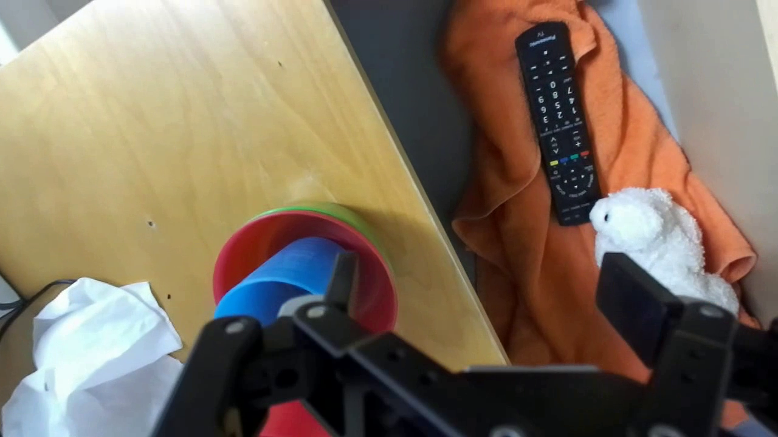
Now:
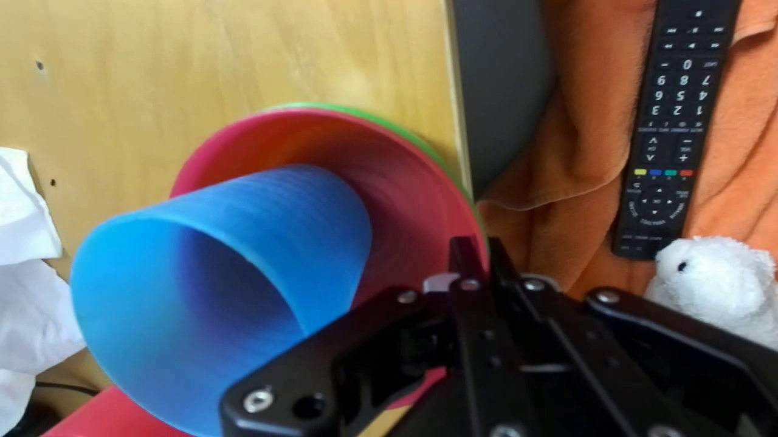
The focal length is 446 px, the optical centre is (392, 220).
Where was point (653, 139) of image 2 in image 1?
[552, 139]
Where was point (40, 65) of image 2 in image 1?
[150, 223]
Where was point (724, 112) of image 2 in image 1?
[592, 105]
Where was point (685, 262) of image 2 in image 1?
[607, 214]
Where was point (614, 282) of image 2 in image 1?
[572, 246]
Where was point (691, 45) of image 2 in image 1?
[550, 72]
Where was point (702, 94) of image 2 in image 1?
[571, 100]
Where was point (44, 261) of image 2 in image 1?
[169, 355]
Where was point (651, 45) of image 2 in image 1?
[525, 80]
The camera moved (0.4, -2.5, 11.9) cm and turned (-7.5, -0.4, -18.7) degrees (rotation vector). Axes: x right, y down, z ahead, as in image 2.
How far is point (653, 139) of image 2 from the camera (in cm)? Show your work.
Same point in image 1: (552, 139)
Lens distortion: small
Corrected for the turn = (552, 139) rotated by (7.5, 0.4, 18.7) degrees = (587, 136)
Parallax in x = 587 - 653 = -66 px
Pixels from centre = 587 - 392 = 195 px
Depth = (focal length × move right - pixels from centre × move ahead) / parallax = (446 × 0.4 - 195 × 11.9) / (-66) = (178.4 - 2320.5) / (-66) = -2142.1 / (-66) = 32.5 cm
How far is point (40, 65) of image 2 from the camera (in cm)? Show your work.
Same point in image 1: (150, 223)
Lens distortion: small
Corrected for the turn = (150, 223) rotated by (7.5, 0.4, 18.7) degrees = (171, 87)
Parallax in x = 171 - 40 = 131 px
Pixels from centre = 171 - 392 = -221 px
Depth = (focal length × move right - pixels from centre × move ahead) / parallax = (446 × 0.4 - (-221) × 11.9) / 131 = (178.4 - (-2629.9)) / 131 = 2808.3 / 131 = 21.4 cm
